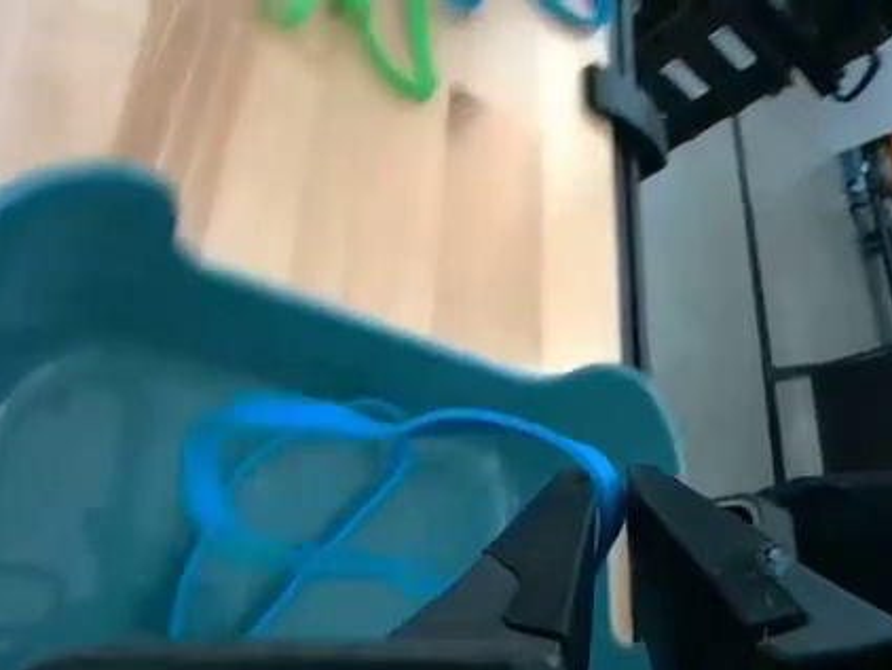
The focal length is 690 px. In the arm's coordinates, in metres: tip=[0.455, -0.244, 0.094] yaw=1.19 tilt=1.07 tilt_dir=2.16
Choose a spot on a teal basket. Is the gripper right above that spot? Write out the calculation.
Teal basket: at (77, 339)
Spot straight below the gripper: (325, 583)
Offset right in the image ≈ -0.066 m
Offset up in the image ≈ 0.038 m
Image right, in the arm's axes = (cos(yaw), sin(yaw)) = (cos(1.19), sin(1.19)) = (0.372, 0.928)
Image up, in the arm's axes = (-sin(yaw), cos(yaw)) = (-0.928, 0.372)
Move = offset right × image right + offset up × image up = -0.066 × (0.372, 0.928) + 0.038 × (-0.928, 0.372) = (-0.060, -0.047) m
New position = tip + move = (0.455, -0.244) + (-0.060, -0.047) = (0.395, -0.291) m
Distance to move = √((-0.060)² + (-0.047)²) = 0.076 m
Lined up (within 0.02 m)? 0.076 ≥ 0.02, so no
